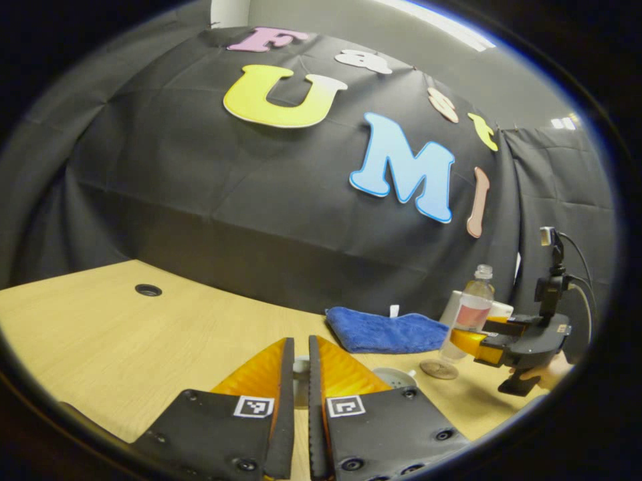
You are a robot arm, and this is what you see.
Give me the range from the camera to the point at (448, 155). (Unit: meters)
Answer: The depth is 0.649 meters.
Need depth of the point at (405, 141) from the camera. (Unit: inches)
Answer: I'd estimate 23.8 inches.
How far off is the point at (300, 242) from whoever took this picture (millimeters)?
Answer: About 516 millimeters from the camera.
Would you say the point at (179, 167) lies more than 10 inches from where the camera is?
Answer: Yes.
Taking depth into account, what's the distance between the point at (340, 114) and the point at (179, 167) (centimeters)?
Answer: approx 48.5 centimeters
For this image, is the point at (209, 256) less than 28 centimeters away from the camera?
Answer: No.
